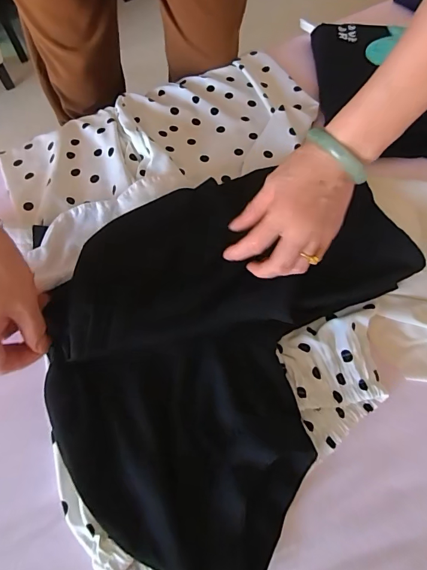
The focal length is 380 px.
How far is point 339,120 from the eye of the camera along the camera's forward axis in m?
0.323

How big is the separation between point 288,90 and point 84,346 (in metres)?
0.432

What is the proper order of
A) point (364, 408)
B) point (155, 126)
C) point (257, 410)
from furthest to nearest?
point (155, 126), point (364, 408), point (257, 410)

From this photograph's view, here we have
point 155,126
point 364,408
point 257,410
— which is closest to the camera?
point 257,410

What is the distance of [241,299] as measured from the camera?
390 mm

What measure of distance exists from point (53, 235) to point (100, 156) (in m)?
0.130

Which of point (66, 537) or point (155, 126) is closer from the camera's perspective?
point (66, 537)

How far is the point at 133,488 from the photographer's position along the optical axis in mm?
326

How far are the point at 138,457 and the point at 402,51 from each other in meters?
0.383

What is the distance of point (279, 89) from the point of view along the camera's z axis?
1.740ft

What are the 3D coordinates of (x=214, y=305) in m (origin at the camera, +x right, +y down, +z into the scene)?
(0.001, 0.019, 0.388)

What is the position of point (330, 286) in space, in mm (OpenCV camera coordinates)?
(123, 0, 412)

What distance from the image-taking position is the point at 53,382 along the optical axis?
358 mm

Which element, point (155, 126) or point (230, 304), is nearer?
point (230, 304)

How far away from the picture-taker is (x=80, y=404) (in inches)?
13.75

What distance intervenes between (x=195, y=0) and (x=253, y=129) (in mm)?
185

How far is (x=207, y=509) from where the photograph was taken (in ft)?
1.061

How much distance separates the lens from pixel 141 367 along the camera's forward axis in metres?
0.360

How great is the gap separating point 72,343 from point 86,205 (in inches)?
6.41

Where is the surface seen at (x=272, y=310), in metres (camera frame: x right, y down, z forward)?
(0.056, 0.022, 0.373)

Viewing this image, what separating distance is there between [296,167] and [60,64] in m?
0.403

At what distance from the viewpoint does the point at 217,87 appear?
1.712 feet

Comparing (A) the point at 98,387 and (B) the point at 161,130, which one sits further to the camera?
(B) the point at 161,130
